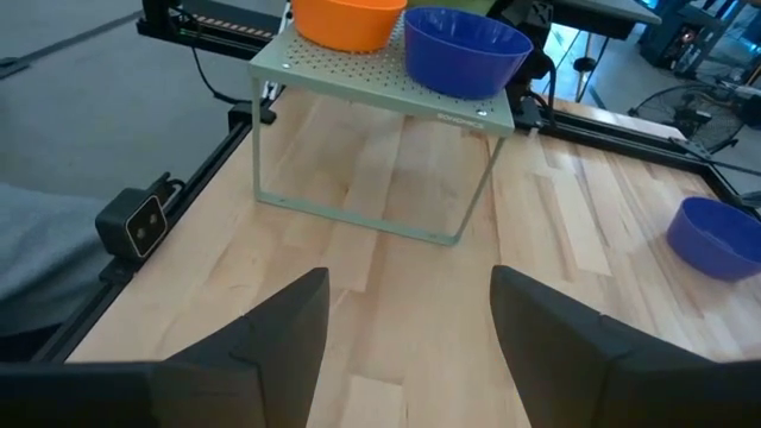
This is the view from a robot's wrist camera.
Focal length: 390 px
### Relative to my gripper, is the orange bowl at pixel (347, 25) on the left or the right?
Left.

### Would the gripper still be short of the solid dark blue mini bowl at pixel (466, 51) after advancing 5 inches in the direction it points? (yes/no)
Yes.

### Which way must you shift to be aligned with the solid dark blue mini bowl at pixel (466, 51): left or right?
Right.

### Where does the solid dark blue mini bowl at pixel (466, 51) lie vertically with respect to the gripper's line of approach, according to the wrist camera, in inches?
Up by 2.8 inches.

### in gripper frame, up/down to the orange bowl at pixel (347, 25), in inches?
Up by 3.8 inches.

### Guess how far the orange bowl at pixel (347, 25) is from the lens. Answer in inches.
13.8 inches.

